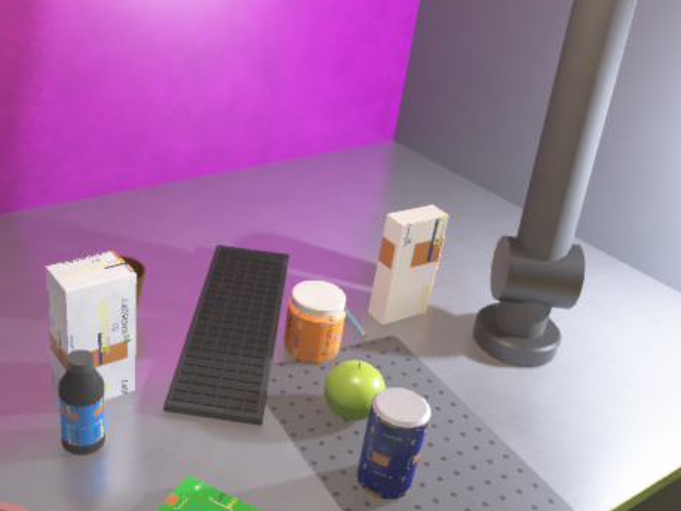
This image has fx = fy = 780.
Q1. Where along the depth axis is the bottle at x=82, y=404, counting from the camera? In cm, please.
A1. 86.8 centimeters

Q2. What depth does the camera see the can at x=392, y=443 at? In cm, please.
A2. 88.0 centimeters

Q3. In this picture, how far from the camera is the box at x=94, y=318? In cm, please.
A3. 92.0 centimeters

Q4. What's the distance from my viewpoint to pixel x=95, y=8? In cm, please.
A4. 131.5 centimeters

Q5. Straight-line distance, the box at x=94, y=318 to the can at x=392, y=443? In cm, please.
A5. 38.2 centimeters

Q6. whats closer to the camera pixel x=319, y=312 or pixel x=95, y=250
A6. pixel x=319, y=312

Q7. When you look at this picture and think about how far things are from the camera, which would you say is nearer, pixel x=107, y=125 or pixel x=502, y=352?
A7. pixel x=502, y=352

